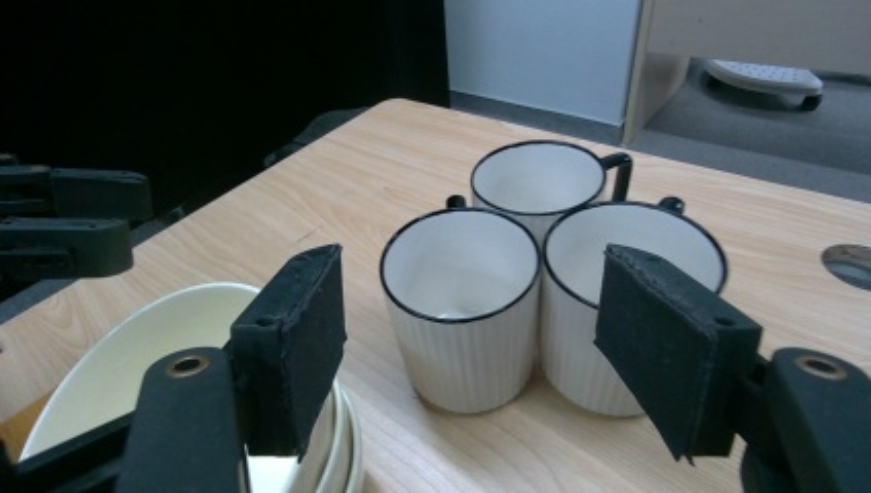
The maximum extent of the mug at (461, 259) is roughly 12.1 cm.
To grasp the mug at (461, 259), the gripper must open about 7.5 cm.
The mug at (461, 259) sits 28.5 cm from the camera.
